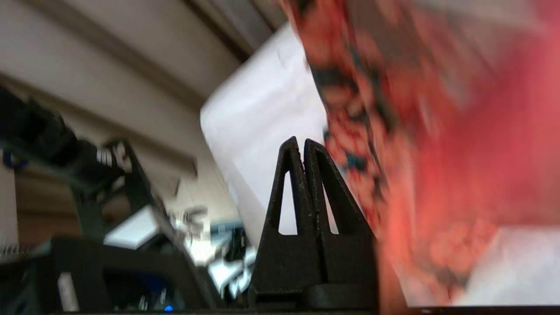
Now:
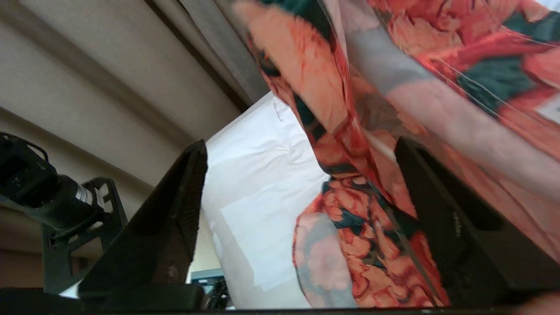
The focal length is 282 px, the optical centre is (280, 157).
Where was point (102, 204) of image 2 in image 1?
[121, 162]
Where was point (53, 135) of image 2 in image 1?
[62, 98]
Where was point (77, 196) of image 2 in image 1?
[97, 158]
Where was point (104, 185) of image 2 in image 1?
[120, 143]
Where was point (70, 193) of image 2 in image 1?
[91, 155]
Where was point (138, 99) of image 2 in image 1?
[139, 55]
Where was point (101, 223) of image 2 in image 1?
[123, 179]
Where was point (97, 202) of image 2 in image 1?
[117, 161]
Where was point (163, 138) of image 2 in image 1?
[169, 95]
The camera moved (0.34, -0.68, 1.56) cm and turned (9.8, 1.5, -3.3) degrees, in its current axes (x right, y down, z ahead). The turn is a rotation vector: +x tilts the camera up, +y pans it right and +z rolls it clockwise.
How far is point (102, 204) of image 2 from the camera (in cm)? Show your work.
Same point in image 1: (121, 162)
Lens distortion: small
With the camera's turn undone = (121, 162) rotated by (-9.8, -1.5, 3.3) degrees = (107, 202)
Parallax in x = 107 - 102 = 5 px, too small to triangulate
Depth: about 58.4 cm
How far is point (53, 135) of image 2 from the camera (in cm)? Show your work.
Same point in image 1: (62, 98)
Lens distortion: small
With the camera's turn undone = (62, 98) rotated by (-9.8, -1.5, 3.3) degrees = (58, 134)
Parallax in x = 58 - 53 = 5 px, too small to triangulate
Depth: about 85.9 cm
